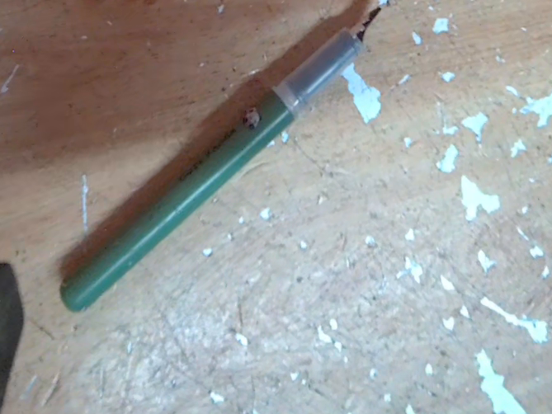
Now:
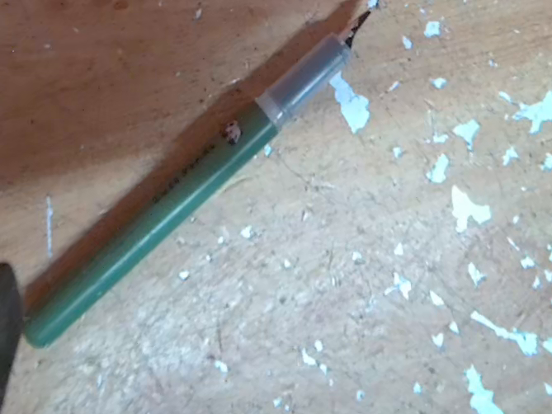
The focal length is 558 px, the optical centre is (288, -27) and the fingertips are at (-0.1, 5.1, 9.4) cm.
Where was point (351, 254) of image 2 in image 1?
[364, 238]
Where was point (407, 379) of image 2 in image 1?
[419, 360]
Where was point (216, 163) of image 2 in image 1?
[236, 148]
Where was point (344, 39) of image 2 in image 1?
[356, 33]
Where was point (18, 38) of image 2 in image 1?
[58, 29]
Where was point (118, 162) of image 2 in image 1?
[147, 144]
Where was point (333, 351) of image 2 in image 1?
[348, 330]
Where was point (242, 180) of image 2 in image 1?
[260, 164]
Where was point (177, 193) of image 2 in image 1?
[200, 174]
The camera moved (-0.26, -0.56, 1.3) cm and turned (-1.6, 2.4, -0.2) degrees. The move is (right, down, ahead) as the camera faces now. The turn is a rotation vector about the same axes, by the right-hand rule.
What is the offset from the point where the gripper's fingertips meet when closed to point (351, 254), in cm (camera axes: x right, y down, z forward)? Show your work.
Same point in image 1: (364, 238)
Lens distortion: small
Without the rotation = (364, 238) rotated by (1.6, -2.4, 0.2) degrees = (339, 218)
Disparity in y = 218 − 254 = -36 px
Pixels from centre = 218 − (-27) = 245 px
Depth = (focal length × move down − pixels from centre × move ahead) / disparity = (558 × (-0.56) − 245 × 1.3) / (-36) = (-312.48 − 318.5) / (-36) = -630.98 / (-36) = 17.5 cm
Right of the camera ≈ 2.0 cm
Down from the camera ≈ 8.3 cm
From the fingertips = (right, down, depth) − fingertips = (2.0, 8.3, 17.5) − (-0.1, 5.1, 9.4) = (2.1, 3.2, 8.1) cm
Between the fingers? no
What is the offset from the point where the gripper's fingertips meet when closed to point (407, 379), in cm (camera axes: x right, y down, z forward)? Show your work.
Same point in image 1: (419, 360)
Lens distortion: small
Without the rotation = (419, 360) rotated by (1.6, -2.4, 0.2) degrees = (391, 335)
Disparity in y = 335 − 379 = -44 px
Pixels from centre = 335 − (-27) = 362 px
Depth = (focal length × move down − pixels from centre × move ahead) / disparity = (558 × (-0.56) − 362 × 1.3) / (-44) = (-312.48 − 470.6) / (-44) = -783.08 / (-44) = 17.8 cm
Right of the camera ≈ 3.8 cm
Down from the camera ≈ 12.2 cm
From the fingertips = (right, down, depth) − fingertips = (3.8, 12.2, 17.8) − (-0.1, 5.1, 9.4) = (3.9, 7.1, 8.4) cm
Between the fingers? no
